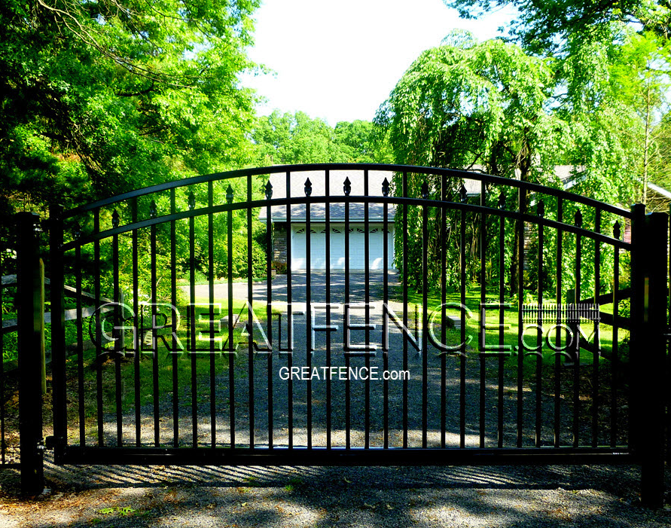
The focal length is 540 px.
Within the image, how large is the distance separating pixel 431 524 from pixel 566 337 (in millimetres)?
5547

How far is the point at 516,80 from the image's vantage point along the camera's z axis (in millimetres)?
14369

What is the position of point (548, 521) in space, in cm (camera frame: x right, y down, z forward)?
(131, 158, 324)

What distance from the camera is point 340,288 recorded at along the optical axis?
19879 millimetres

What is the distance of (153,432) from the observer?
5.15 m

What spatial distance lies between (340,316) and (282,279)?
14.8 m

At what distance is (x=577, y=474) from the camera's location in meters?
3.96

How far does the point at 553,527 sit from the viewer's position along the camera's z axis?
3.17 m

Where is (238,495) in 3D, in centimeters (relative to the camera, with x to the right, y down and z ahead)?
(-67, 160, 367)

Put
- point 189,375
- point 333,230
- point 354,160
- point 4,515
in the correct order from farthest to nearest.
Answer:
point 354,160 > point 333,230 > point 189,375 > point 4,515

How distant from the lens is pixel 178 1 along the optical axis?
40.7ft

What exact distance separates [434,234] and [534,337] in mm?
6962

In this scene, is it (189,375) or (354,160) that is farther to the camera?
(354,160)

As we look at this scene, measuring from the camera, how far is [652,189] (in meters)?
17.1

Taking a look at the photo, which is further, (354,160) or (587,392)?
(354,160)

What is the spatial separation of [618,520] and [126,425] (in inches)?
169

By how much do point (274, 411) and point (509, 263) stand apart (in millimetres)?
10866

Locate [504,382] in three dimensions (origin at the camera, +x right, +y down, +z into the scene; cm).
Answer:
(221, 154, 691)

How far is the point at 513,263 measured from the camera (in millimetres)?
15561

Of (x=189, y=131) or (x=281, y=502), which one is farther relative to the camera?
(x=189, y=131)

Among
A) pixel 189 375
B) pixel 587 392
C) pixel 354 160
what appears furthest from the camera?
pixel 354 160

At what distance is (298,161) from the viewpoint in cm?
4764

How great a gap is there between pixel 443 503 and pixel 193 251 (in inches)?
101
